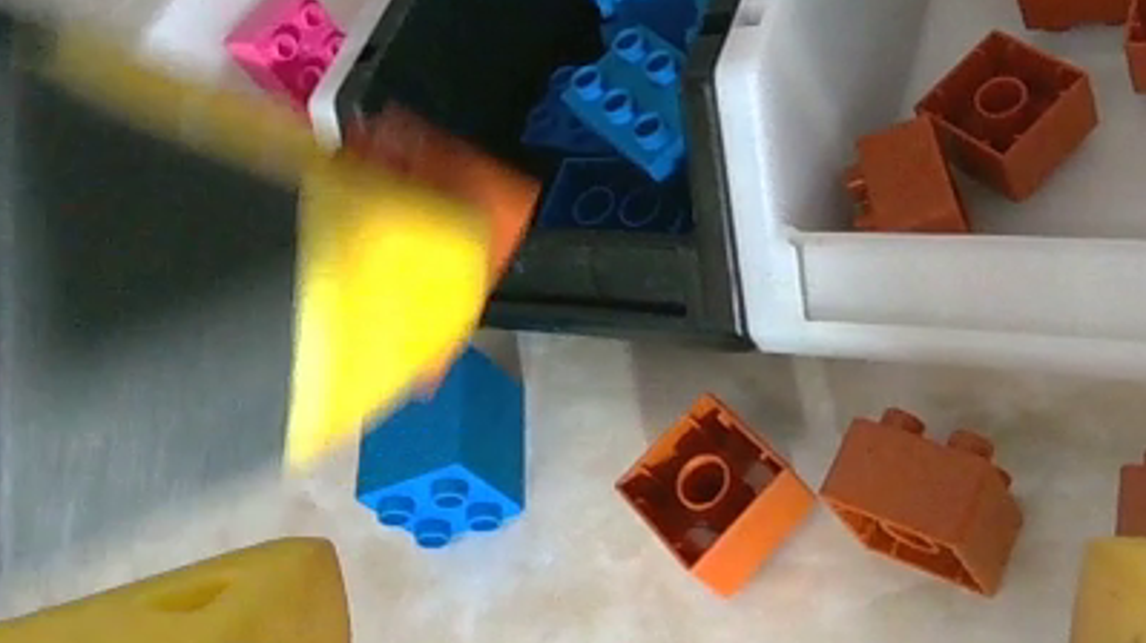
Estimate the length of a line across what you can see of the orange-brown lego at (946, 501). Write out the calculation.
Actual size ≈ 4.1 cm
Endpoints: (837, 457), (1018, 530)
Size in the image = √((1018 − 837)² + (530 − 457)²) = 195 px
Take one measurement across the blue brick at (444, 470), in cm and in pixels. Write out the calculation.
Actual size ≈ 4.8 cm
Endpoints: (384, 521), (521, 407)
Size in the image = √((521 − 384)² + (521 − 407)²) = 178 px
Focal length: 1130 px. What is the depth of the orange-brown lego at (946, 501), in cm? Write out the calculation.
Depth = focal length × actual size / size in the image = 1130 × 4.1 / 195 = 23.8 cm
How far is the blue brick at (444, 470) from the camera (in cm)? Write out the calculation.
Depth = focal length × actual size / size in the image = 1130 × 4.8 / 178 = 30.5 cm
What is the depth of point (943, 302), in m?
0.240
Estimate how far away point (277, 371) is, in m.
0.133
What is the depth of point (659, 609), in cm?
26.7
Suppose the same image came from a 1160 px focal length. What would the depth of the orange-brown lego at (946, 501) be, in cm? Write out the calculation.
Depth = focal length × actual size / size in the image = 1160 × 4.1 / 195 = 24.4 cm
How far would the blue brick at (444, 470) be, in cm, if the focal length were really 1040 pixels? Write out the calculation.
Depth = focal length × actual size / size in the image = 1040 × 4.8 / 178 = 28.0 cm
